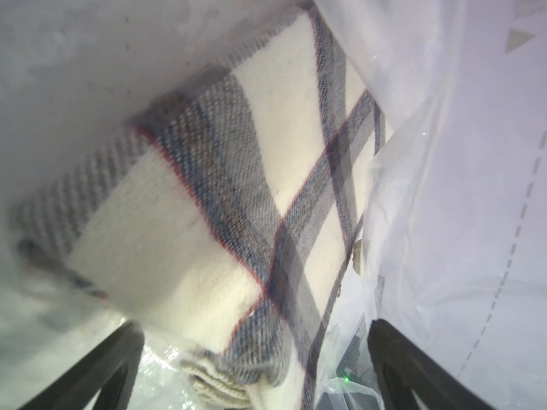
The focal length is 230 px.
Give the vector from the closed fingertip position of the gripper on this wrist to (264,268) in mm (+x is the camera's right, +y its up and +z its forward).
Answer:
(0, 16, 33)

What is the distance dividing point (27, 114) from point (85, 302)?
7.1cm

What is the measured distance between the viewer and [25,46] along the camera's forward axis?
6.8 cm

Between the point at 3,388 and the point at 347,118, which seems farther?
the point at 347,118

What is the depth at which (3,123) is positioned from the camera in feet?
0.221

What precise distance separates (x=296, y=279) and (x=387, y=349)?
3.67 inches

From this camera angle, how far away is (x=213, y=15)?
112 millimetres

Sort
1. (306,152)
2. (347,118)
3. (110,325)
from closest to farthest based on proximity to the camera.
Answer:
(110,325)
(306,152)
(347,118)

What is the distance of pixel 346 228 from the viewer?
0.253 meters

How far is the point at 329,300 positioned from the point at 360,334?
31.7 centimetres

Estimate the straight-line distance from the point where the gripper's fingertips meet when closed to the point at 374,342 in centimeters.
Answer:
4.6

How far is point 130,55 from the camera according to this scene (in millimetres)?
91

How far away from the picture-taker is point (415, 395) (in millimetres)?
74

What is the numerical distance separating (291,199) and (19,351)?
0.133 metres

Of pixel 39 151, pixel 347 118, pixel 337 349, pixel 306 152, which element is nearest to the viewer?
pixel 39 151

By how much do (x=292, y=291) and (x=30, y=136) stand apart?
16.2 centimetres

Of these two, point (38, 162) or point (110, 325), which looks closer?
point (38, 162)

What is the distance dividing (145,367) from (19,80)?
0.423ft

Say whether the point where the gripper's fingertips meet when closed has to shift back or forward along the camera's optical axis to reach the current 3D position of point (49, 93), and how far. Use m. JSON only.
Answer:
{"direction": "back", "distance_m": 0.021}

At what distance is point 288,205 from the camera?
0.467 ft

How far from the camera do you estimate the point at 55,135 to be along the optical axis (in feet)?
0.254

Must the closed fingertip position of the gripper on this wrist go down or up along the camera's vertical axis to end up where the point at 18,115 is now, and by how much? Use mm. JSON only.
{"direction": "up", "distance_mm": 76}

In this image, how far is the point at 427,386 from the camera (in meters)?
0.069

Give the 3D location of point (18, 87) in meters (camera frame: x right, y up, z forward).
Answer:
(-0.082, 0.036, 0.069)

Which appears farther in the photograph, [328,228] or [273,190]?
[328,228]

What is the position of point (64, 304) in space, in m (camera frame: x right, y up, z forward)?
(-0.084, -0.037, 0.087)

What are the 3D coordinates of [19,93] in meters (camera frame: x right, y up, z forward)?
(-0.083, 0.034, 0.069)
